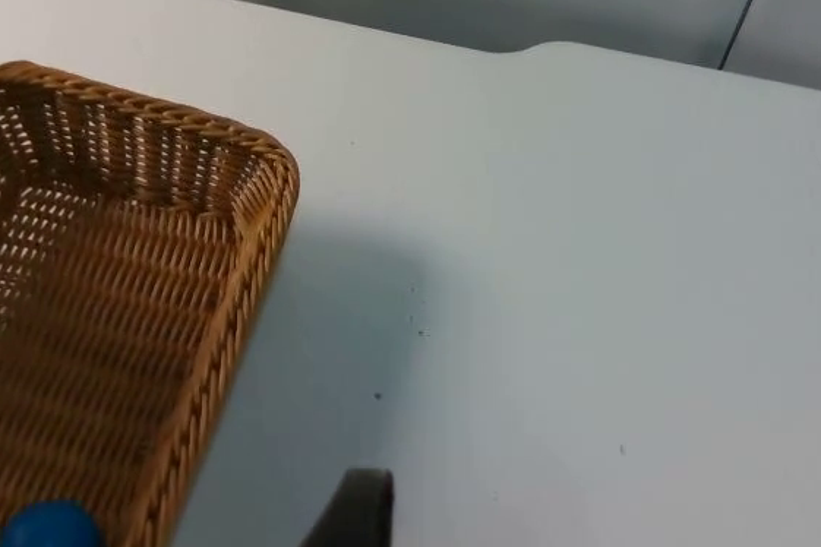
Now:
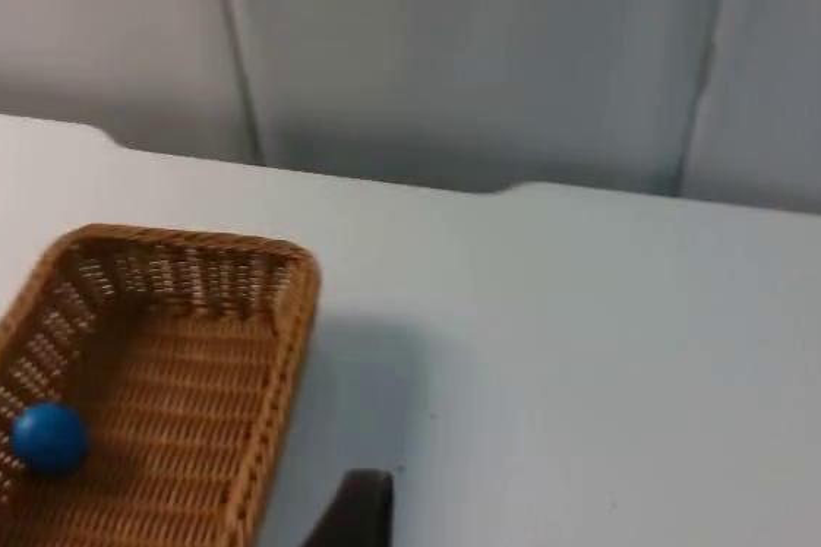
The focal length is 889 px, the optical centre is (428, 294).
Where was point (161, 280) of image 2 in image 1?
[97, 146]
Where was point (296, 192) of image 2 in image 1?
[269, 36]
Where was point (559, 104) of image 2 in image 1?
out of view
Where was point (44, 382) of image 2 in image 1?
out of view
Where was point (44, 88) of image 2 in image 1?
out of view
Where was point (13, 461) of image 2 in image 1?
out of view
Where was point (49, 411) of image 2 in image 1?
out of view
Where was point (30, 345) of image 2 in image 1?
out of view
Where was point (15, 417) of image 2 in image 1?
out of view
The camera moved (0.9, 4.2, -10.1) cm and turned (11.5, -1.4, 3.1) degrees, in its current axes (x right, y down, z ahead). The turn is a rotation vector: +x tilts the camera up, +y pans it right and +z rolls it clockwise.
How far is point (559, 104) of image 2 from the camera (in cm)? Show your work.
Match in image 1: out of view, so can't triangulate
Estimated depth ≈ 79.0 cm
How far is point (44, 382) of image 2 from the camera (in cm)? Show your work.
Match in image 1: out of view, so can't triangulate
Estimated depth ≈ 58.5 cm
